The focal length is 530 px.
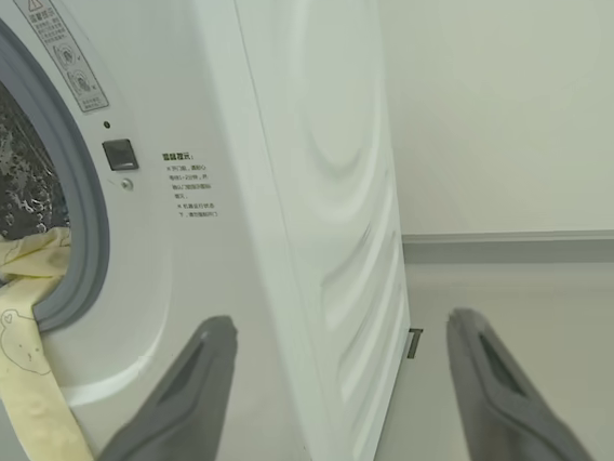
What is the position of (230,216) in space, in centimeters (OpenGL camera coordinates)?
(-5.1, 0.9, -37.1)

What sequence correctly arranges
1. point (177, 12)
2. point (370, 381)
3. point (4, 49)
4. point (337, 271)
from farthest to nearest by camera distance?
point (370, 381)
point (337, 271)
point (4, 49)
point (177, 12)

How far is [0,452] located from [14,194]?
1.015ft

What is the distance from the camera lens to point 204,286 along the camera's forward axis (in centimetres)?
40.8

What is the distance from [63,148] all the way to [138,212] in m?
0.070

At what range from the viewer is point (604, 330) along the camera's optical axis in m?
0.833

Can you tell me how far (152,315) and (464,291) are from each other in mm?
708

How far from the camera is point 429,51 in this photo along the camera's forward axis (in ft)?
3.001

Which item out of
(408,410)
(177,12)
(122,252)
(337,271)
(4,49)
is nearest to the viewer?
(177,12)

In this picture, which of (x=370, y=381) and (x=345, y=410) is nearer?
(x=345, y=410)

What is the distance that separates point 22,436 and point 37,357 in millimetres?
90

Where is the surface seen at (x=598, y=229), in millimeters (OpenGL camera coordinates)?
(549, 1, -967)

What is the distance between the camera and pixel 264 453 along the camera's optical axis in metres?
0.485

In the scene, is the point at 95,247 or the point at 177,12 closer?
the point at 177,12

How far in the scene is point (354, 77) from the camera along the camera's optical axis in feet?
1.858

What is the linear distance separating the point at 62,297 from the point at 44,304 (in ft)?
0.095

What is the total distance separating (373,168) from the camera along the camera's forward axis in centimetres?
64.6

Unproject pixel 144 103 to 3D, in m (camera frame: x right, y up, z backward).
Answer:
(-0.102, 0.080, -0.352)

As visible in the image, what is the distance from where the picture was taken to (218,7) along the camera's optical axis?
1.096ft

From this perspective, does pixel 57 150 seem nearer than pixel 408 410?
Yes

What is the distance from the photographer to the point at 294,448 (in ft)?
1.540

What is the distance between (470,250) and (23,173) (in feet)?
2.862

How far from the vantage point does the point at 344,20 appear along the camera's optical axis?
536 millimetres
